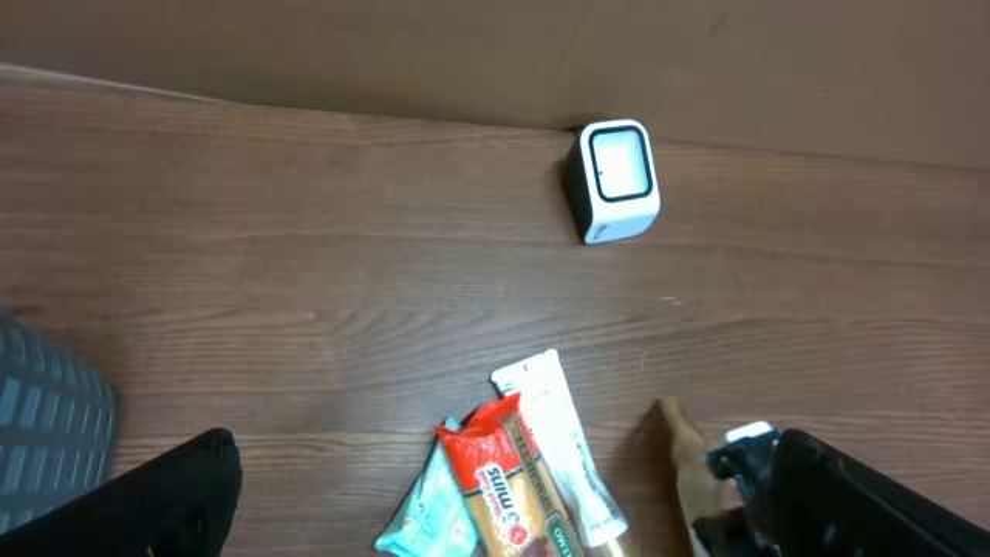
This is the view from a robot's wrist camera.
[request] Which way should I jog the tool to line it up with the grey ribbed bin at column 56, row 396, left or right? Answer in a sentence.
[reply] To grasp the grey ribbed bin, the jaws have to slide left.
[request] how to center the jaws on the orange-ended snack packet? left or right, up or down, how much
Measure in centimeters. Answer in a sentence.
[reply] For the TCP to aim directly at the orange-ended snack packet, the required in-plane correction is 1.5 centimeters to the right and 30.7 centimeters down.
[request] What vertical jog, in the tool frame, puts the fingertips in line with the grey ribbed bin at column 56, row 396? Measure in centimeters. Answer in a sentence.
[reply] The up/down move of the end effector in its own frame that lines it up with the grey ribbed bin at column 56, row 396 is 15.7 centimeters down.
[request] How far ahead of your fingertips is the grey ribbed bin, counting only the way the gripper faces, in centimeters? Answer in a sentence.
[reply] The axial distance from the jaws to the grey ribbed bin is 20.8 centimeters.
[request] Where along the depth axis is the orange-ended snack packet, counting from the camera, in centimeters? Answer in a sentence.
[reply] Seen from the camera, the orange-ended snack packet lies at a depth of 45.2 centimeters.
